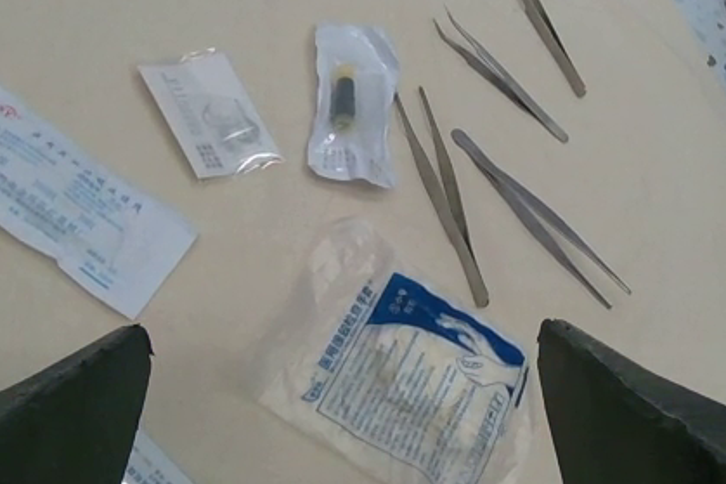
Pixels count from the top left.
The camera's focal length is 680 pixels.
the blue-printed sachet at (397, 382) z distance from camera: 11.6 inches
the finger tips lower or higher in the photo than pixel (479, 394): higher
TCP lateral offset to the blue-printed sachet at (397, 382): 0.6 inches right
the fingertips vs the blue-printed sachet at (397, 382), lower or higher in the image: higher
